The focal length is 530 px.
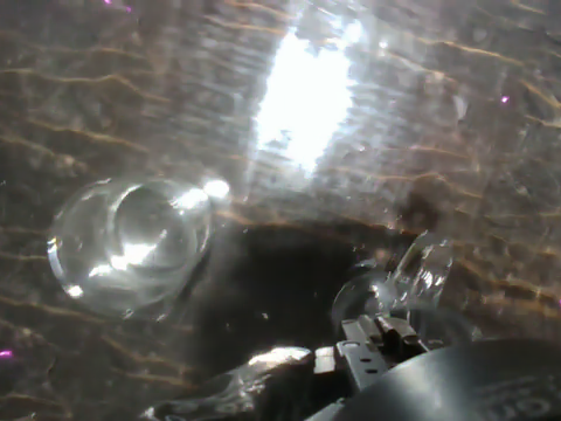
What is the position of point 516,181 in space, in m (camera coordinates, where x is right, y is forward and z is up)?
(0.186, 0.418, 0.023)

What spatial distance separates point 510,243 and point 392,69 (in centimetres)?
16.8

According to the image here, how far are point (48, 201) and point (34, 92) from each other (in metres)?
0.085

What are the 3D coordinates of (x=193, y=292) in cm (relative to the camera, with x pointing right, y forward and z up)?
(-7.1, 43.1, -6.7)

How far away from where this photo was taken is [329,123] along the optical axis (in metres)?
0.415

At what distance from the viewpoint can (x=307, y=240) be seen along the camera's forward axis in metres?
0.426

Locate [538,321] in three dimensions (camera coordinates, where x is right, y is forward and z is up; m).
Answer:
(0.210, 0.431, -0.090)

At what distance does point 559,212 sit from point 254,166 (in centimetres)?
24.5

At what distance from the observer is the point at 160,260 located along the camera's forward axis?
1.398 ft

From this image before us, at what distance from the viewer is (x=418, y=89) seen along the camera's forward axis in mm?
411

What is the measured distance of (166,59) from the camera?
16.22 inches

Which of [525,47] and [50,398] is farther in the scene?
[50,398]

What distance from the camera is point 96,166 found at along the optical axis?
0.422 meters

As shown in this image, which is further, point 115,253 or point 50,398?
point 50,398

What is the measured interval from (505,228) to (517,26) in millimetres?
156

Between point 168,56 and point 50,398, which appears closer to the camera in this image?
point 168,56

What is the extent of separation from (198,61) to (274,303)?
0.201m

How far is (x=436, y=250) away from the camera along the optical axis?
1.396 ft

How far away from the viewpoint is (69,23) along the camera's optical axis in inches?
16.14

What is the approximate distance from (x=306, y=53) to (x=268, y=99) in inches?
1.82

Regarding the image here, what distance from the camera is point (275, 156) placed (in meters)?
0.419
